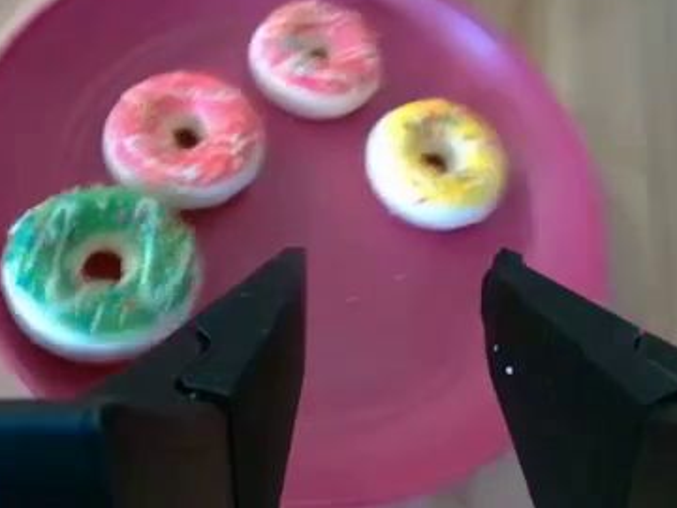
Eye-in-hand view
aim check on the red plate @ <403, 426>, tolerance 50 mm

No.

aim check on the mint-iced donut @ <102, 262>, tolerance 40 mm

No.

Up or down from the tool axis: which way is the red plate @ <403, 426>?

down

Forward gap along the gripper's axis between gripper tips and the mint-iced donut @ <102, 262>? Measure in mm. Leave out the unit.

55

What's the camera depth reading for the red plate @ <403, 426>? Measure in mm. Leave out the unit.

167

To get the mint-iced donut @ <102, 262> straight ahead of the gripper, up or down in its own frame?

down

